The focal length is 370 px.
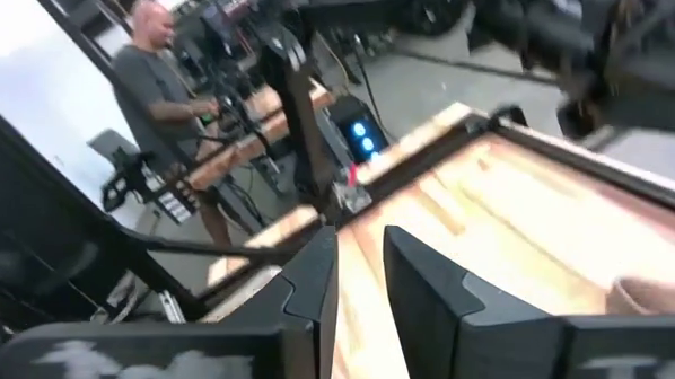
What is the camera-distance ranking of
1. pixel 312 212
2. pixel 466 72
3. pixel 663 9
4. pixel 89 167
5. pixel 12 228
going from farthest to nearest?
pixel 89 167
pixel 466 72
pixel 12 228
pixel 312 212
pixel 663 9

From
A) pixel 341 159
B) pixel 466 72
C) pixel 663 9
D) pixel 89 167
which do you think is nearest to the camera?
pixel 663 9

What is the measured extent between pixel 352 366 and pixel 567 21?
0.465 m

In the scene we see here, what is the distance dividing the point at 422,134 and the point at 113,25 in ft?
14.637

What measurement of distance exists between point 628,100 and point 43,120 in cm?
430.5

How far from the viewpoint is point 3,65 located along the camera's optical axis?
3.136 meters

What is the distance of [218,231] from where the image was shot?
1914 mm

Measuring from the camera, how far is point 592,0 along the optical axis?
0.829 feet

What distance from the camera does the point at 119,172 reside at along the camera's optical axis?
1682 millimetres

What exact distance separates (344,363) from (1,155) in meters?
0.598

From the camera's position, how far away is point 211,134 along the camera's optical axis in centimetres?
186.4

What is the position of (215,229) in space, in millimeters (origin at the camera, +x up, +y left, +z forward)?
(-208, 636, 1901)

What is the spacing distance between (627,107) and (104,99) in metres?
4.061

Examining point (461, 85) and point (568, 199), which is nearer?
point (568, 199)

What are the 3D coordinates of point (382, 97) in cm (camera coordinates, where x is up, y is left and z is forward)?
(91.6, -44.2, 365.9)

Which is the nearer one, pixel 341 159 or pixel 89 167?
pixel 341 159

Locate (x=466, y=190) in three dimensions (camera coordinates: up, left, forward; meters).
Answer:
(-0.001, -0.232, 0.663)

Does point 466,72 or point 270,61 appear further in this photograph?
point 466,72

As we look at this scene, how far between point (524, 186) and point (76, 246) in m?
3.162

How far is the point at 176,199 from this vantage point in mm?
1802

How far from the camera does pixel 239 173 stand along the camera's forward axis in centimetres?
176.5

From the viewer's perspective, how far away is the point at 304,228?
2.698 feet

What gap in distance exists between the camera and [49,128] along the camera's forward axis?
3.374 m
